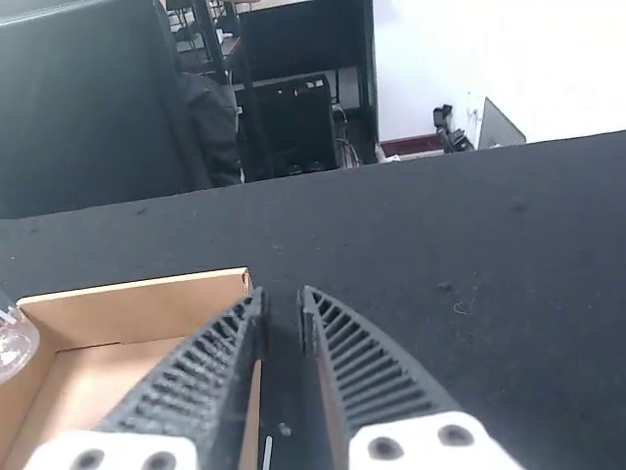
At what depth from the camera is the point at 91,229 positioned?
16.02 inches

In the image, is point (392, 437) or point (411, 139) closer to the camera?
point (392, 437)

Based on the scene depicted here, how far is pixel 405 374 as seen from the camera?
97 millimetres

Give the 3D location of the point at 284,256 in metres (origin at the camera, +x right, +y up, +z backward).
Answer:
(-0.017, -0.019, -0.339)

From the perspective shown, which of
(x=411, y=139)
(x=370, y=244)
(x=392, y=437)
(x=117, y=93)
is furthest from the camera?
(x=411, y=139)

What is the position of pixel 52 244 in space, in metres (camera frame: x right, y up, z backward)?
(-0.228, -0.012, -0.399)

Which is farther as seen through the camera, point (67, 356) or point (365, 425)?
point (67, 356)

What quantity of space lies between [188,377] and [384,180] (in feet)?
1.05

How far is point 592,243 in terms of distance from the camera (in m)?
0.30

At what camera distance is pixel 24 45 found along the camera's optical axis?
0.57 meters

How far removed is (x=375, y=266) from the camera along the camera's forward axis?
31.6cm

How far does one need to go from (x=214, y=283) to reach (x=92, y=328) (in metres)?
0.10

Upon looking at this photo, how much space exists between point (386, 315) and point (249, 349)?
18.3 centimetres

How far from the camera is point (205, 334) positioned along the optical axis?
111 millimetres

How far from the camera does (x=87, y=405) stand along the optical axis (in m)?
0.27

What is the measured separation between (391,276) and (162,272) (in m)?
0.18

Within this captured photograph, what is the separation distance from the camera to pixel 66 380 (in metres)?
0.29

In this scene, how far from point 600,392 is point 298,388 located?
0.517ft

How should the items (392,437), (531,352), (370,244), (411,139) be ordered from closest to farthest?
(392,437) < (531,352) < (370,244) < (411,139)

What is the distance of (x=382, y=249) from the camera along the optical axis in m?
0.33

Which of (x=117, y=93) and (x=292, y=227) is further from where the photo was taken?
(x=117, y=93)

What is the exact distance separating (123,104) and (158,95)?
51 mm

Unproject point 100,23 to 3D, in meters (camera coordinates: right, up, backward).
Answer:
(-0.267, 0.270, -0.576)
